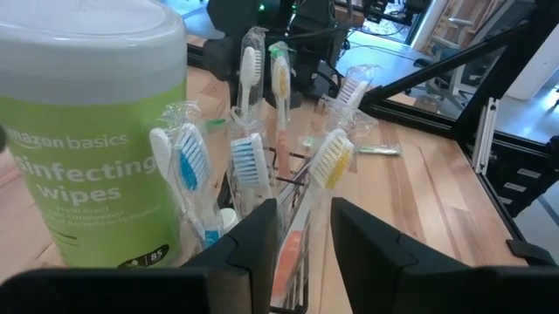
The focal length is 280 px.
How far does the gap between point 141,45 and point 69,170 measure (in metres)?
0.080

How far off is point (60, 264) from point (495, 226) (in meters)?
0.537

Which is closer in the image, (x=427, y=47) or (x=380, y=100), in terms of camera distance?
(x=380, y=100)

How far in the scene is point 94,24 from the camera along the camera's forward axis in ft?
0.449

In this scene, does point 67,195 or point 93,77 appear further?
point 67,195

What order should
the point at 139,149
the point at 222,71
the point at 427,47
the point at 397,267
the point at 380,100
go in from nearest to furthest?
the point at 397,267 < the point at 139,149 < the point at 222,71 < the point at 380,100 < the point at 427,47

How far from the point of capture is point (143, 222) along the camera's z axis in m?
0.202

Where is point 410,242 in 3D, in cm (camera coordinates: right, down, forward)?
(3.2, 2.0, 6.9)

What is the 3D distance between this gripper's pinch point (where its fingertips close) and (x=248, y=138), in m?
0.049

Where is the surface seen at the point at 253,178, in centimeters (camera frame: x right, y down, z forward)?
(-1.4, 0.9, 14.3)

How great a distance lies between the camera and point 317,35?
20.75 inches

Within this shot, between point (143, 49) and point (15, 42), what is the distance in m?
0.047

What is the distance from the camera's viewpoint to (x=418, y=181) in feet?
1.510

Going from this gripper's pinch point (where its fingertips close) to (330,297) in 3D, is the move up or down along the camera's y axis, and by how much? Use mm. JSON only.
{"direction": "down", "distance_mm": 118}

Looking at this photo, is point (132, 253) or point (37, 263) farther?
point (37, 263)

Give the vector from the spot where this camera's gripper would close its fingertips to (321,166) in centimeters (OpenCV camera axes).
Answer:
(1.0, -1.6, 3.4)

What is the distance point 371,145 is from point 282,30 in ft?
0.838

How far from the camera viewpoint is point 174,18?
0.171m

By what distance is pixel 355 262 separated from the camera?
0.269ft

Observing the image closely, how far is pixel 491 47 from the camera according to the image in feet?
1.604

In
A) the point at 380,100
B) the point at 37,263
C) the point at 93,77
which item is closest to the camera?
the point at 93,77

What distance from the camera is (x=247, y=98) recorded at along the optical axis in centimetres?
24.6

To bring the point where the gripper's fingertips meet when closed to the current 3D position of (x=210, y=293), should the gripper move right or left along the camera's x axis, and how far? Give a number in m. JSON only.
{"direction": "left", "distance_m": 0.019}

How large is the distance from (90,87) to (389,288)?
0.145m

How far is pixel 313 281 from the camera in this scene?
287 millimetres

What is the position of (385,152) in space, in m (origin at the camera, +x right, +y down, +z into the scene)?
(0.184, -0.013, 0.499)

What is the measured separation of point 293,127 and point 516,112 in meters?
3.805
